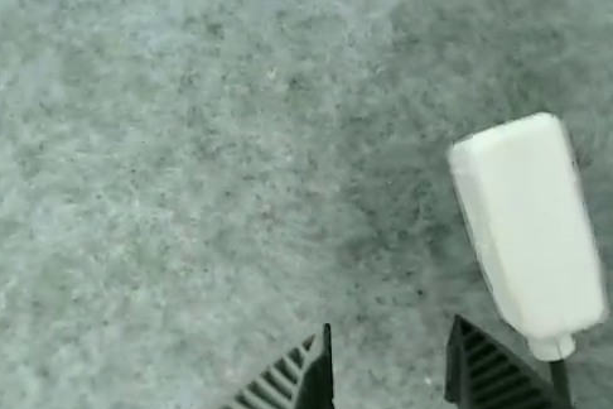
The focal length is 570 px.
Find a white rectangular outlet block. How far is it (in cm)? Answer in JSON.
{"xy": [530, 230], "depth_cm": 11.7}
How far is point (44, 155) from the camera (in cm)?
13.2
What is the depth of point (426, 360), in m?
0.14
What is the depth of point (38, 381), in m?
0.13
